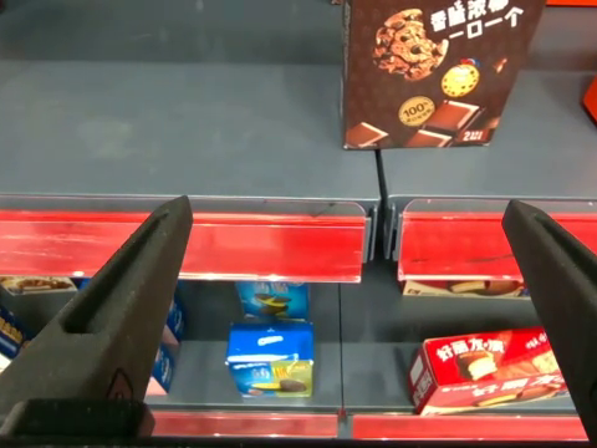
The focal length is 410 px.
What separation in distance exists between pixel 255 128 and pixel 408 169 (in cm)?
10.0

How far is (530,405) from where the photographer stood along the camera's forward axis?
1.700 feet

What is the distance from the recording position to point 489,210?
21.3cm

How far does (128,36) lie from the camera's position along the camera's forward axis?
0.341 m

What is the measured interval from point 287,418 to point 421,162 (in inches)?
17.34

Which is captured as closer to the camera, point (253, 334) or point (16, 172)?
point (16, 172)

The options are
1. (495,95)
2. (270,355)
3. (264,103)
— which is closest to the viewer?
(495,95)

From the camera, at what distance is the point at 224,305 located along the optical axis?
63.6 centimetres

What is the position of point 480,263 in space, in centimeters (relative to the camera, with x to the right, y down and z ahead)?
(10.4, 2.2, 22.5)

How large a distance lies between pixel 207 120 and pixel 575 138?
234 millimetres

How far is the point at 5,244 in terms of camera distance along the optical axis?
0.236 meters

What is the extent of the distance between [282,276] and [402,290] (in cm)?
44.1

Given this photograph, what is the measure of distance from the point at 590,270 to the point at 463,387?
1.387 ft

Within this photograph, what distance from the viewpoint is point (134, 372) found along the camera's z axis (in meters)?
0.087

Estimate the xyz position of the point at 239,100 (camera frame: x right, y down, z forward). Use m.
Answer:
(-0.040, -0.085, 0.281)

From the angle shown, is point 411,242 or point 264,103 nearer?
point 411,242

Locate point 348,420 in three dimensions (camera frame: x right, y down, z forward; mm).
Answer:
(69, 267, 549)

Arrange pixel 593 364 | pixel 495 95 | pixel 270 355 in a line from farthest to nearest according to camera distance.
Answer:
pixel 270 355
pixel 495 95
pixel 593 364

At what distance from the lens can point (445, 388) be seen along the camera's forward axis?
45.3cm

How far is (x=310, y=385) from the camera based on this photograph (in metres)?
0.510

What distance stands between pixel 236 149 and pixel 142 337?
17.4cm

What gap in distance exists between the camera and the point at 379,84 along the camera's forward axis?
0.210 metres

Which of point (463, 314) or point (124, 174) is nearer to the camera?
point (124, 174)
